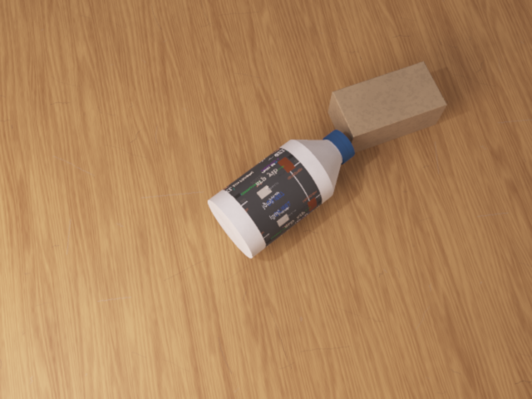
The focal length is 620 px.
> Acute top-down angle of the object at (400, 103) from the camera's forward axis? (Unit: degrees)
68
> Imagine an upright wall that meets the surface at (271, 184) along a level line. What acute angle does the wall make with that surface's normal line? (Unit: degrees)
1
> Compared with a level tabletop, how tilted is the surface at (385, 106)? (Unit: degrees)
0
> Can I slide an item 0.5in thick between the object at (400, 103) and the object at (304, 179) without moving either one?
no
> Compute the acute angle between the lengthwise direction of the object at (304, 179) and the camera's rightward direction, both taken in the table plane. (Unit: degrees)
39
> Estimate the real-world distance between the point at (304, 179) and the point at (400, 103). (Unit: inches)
4.9
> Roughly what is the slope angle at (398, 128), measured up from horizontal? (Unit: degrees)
90
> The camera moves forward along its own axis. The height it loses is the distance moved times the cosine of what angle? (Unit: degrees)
20
